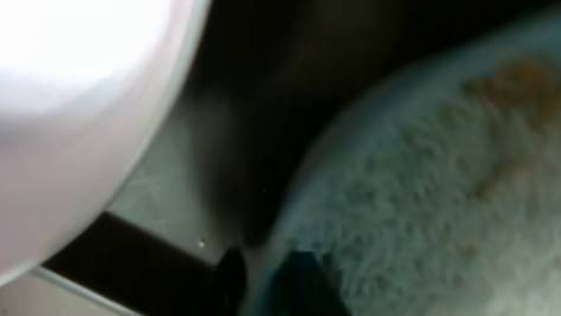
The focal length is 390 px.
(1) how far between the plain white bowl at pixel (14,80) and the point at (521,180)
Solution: Roughly 12.6 centimetres.
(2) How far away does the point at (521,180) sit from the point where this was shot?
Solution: Roughly 10.2 centimetres.
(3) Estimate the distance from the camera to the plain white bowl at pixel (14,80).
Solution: Roughly 8.4 centimetres.
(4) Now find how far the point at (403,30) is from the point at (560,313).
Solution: Roughly 9.1 centimetres.
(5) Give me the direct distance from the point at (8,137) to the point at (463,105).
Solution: Roughly 10.8 centimetres.
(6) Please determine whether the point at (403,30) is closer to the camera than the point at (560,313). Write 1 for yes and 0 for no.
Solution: 1
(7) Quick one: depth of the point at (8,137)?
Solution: Roughly 8.5 centimetres.
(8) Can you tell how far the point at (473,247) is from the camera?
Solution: Roughly 10.6 centimetres.
